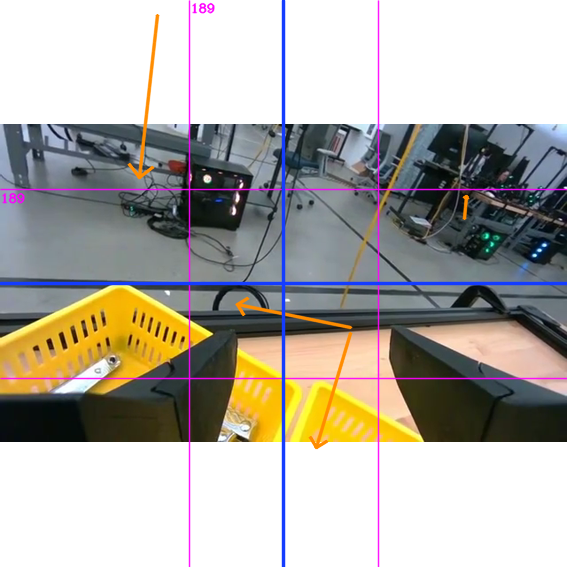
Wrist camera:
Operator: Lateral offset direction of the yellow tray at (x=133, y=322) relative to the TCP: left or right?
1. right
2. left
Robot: 2.
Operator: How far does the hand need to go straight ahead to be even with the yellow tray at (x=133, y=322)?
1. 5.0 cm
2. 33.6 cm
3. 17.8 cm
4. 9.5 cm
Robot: 4.
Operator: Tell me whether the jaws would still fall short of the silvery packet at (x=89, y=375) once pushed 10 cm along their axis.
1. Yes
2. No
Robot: 2.
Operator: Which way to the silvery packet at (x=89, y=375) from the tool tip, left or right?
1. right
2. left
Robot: 2.
